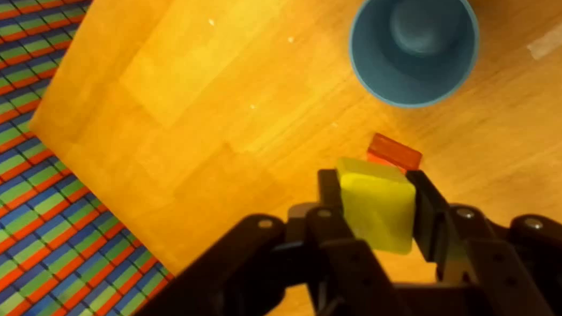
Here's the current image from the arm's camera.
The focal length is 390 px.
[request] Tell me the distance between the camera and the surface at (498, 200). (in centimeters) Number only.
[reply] 34.1
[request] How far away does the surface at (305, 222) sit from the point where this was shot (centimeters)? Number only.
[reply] 12.4
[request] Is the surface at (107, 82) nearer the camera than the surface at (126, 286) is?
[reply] yep
